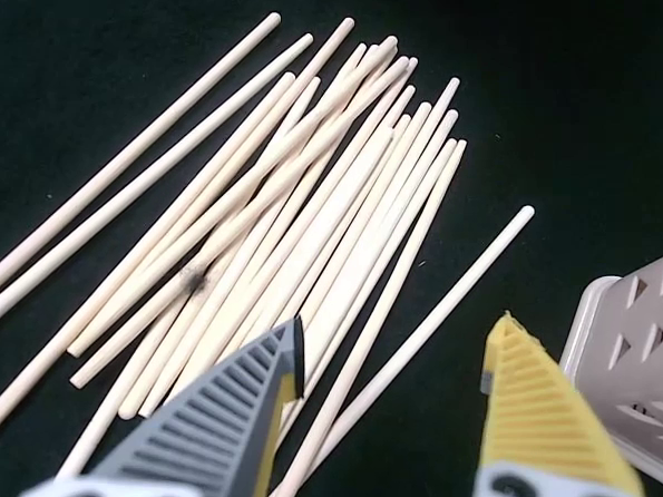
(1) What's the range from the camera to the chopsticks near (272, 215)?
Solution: Around 205 millimeters.
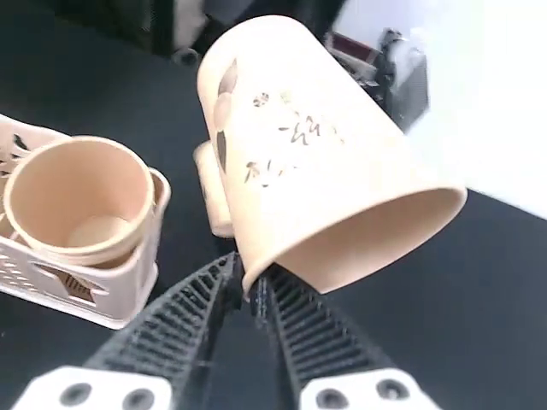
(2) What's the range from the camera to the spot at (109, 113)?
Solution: Around 435 millimeters.
